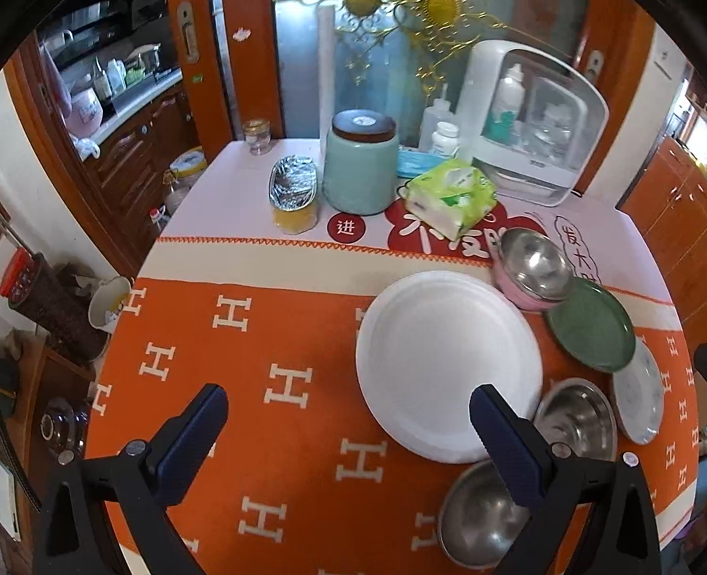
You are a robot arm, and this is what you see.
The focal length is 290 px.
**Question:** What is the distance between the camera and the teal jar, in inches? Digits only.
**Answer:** 14.1

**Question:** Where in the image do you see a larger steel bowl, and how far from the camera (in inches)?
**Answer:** (579, 422), 10.1 inches

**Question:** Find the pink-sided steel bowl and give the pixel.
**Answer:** (532, 268)

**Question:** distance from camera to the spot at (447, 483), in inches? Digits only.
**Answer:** 9.4

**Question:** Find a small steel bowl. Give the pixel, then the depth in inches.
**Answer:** (477, 518), 7.5 inches

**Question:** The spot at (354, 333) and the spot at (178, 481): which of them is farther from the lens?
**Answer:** spot at (354, 333)

